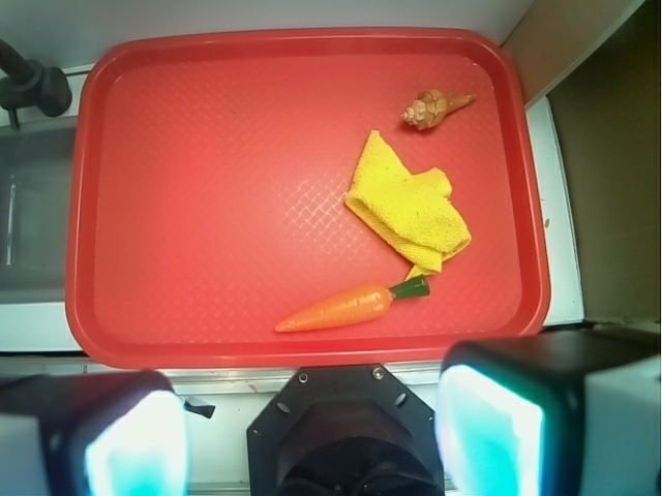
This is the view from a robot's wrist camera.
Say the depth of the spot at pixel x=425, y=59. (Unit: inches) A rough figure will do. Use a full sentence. Seen from the camera, the spot at pixel x=425, y=59 lies at a depth of 13 inches.
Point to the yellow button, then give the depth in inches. I can't find the yellow button in this picture.
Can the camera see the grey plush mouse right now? Nope
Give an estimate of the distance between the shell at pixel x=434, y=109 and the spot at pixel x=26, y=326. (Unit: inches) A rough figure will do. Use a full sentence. The straight-line distance between the shell at pixel x=434, y=109 and the spot at pixel x=26, y=326 is 16 inches.
